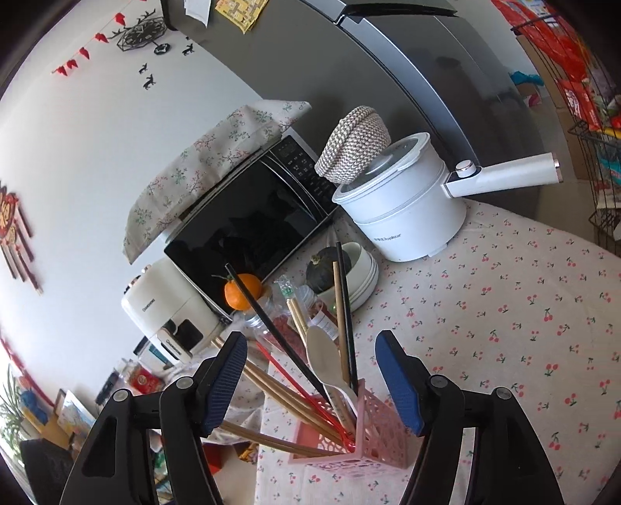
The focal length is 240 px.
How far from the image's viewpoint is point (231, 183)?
534mm

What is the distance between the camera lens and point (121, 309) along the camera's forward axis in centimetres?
74.2

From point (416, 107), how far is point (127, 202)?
3.333ft

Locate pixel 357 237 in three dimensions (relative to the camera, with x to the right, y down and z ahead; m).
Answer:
(0.131, -0.105, 0.685)

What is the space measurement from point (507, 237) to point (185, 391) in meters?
0.428

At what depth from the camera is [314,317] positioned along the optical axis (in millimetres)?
375

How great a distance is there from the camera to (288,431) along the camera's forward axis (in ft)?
1.048

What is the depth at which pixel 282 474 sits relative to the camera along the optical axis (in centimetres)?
25.4

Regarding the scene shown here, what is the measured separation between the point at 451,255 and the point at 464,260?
0.034 metres

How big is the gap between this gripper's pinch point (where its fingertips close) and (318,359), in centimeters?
6.7

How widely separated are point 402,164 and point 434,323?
0.764 ft

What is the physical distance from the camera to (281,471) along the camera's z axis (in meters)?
0.260

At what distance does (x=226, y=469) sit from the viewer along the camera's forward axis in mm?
701

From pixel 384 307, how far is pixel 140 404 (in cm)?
38.9

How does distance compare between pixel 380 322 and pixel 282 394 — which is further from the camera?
pixel 380 322

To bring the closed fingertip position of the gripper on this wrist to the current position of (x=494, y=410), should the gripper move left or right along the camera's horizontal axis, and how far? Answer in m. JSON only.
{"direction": "right", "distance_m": 0.060}

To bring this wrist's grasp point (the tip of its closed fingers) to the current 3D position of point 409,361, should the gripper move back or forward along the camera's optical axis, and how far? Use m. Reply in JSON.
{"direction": "back", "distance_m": 0.042}

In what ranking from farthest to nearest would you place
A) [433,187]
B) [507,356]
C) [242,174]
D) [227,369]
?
1. [242,174]
2. [433,187]
3. [507,356]
4. [227,369]

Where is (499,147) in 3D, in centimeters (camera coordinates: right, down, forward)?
(49.9, -33.7, 42.4)

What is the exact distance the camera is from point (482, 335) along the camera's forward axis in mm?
227

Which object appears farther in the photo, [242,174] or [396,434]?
[242,174]

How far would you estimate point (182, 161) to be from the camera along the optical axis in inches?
18.46

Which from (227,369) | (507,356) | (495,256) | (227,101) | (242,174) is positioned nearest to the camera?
(227,369)

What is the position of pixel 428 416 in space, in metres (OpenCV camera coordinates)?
(0.037, 0.046, 0.060)

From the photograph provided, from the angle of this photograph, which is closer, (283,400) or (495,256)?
(283,400)

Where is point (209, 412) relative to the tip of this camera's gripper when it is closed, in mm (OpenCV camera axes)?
(-36, 10, -64)

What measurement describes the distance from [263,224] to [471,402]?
57.2 cm
